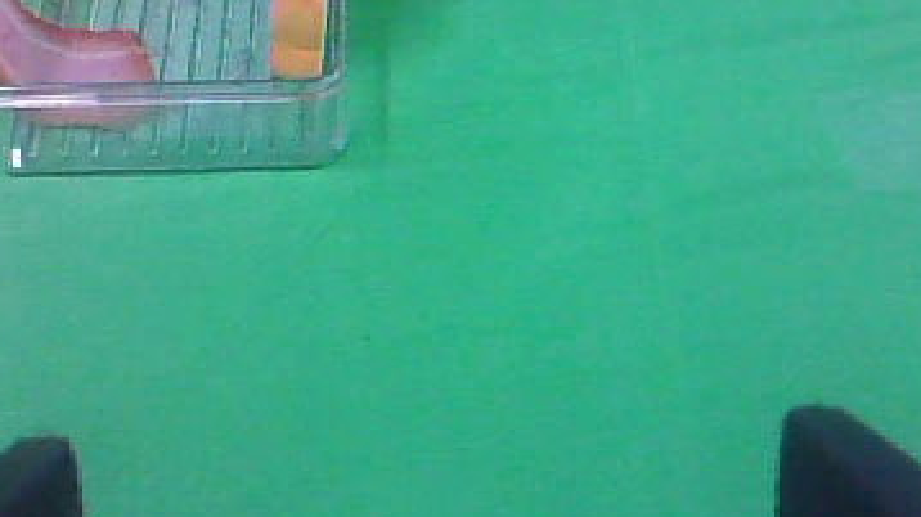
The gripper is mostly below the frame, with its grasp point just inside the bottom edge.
Which way to the bacon strip seen at (27,50) from the tool tip, left or right? Tell me briefly. -> Easy: left.
how far forward along the gripper's pointing direction is the bacon strip seen at (27,50) relative to the finger tips
Use meters. Tell me briefly. -> 0.366 meters forward.
